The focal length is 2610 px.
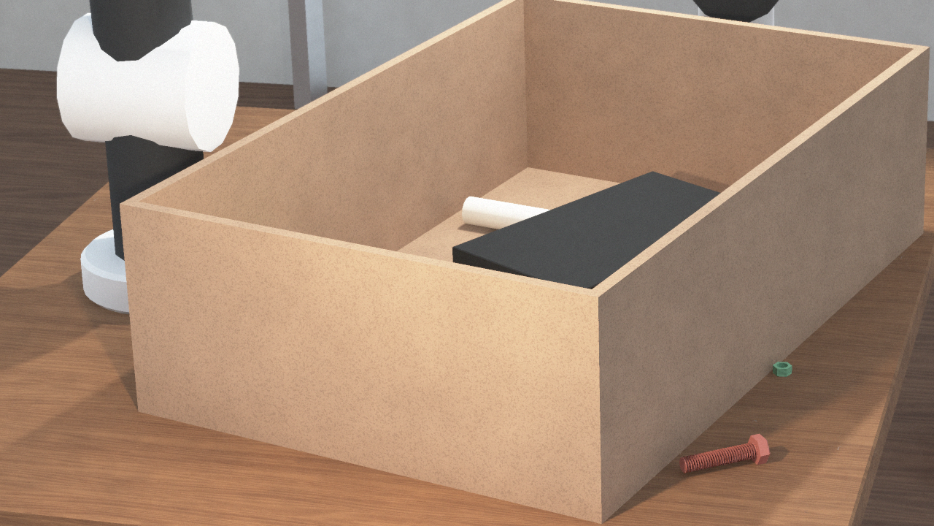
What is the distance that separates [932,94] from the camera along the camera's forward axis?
5.20m

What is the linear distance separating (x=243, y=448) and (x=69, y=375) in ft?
0.67

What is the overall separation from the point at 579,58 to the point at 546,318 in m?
0.66

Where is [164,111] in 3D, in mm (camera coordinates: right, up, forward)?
(-243, 122, 2097)

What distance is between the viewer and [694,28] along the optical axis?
2.31 meters

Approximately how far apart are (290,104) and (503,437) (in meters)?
3.68

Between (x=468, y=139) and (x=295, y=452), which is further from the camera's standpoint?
(x=468, y=139)

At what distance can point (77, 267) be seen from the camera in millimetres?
2267

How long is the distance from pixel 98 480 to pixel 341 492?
0.18 meters

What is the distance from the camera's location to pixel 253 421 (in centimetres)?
193.3

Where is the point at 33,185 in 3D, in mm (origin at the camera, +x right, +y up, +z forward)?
(-839, 149, 5051)

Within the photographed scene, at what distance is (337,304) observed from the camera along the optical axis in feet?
6.08

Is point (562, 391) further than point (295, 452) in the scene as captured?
No

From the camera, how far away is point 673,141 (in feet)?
7.74

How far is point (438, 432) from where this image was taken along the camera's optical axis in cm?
184.5

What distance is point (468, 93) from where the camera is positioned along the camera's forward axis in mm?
2331

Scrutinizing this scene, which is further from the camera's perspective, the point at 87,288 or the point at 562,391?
the point at 87,288

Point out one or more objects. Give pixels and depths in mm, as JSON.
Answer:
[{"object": "bolt", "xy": [728, 455], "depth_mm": 1862}]
